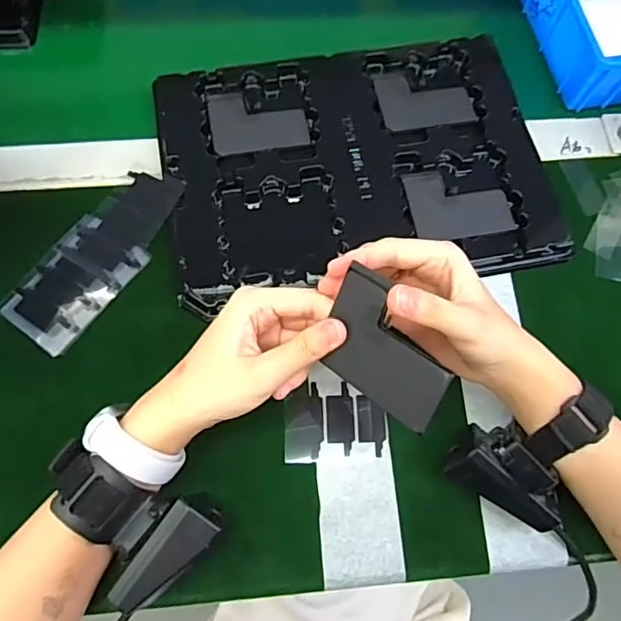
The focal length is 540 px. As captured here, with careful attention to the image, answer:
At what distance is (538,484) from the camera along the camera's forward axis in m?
0.32

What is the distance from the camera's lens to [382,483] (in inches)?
14.25

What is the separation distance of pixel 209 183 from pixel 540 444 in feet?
0.96

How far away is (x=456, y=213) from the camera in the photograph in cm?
42.0

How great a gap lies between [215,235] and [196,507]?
19.0cm

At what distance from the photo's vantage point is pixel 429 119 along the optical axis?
0.44 m

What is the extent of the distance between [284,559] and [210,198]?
0.848ft

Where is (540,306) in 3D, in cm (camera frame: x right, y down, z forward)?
(17.4, -0.3, 40.8)

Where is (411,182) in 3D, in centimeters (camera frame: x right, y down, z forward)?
(8.0, -10.2, 42.5)

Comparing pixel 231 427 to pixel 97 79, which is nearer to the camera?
pixel 231 427

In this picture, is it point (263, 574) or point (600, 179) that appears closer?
point (263, 574)

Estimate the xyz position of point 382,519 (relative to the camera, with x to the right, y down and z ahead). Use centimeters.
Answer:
(4.8, 13.8, 35.5)

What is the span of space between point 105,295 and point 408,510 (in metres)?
0.27

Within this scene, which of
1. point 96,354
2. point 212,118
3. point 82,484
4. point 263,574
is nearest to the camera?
point 82,484

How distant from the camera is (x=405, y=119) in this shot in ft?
1.46

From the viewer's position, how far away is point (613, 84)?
449mm

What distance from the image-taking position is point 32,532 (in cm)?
29.8

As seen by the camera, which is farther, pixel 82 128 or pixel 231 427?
pixel 82 128

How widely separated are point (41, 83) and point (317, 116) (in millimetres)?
354

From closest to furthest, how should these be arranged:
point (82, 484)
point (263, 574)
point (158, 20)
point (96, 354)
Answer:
point (82, 484) < point (263, 574) < point (96, 354) < point (158, 20)

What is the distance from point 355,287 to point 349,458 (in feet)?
0.44

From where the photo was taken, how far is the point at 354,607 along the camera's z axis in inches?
18.32

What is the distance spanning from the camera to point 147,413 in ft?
0.99
